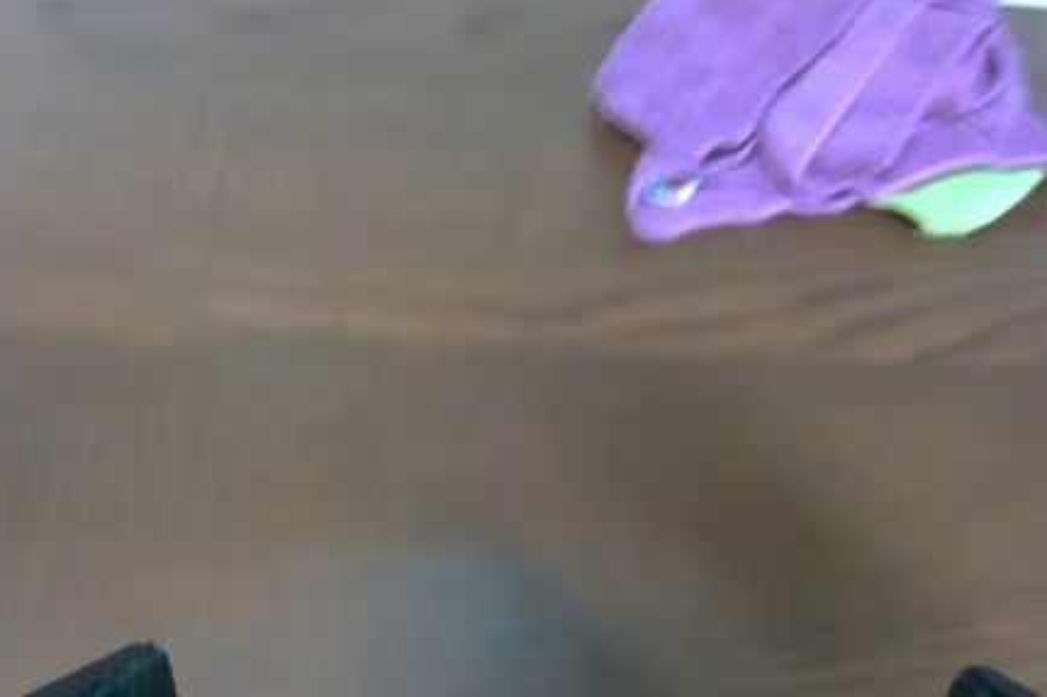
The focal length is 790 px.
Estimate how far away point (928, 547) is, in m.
0.281
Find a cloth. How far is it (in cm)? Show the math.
Position in the image: (802, 103)
Edge pixels: (617, 125), (1018, 58)
Span in the image = sqrt((1018 - 617)^2 + (125 - 58)^2) = 407 px
Actual span ≈ 20.8 cm
Depth = focal length * actual span / span in the image = 790 * 20.8 / 407 = 40.4 cm
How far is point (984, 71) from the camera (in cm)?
39.3
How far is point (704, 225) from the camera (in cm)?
37.5
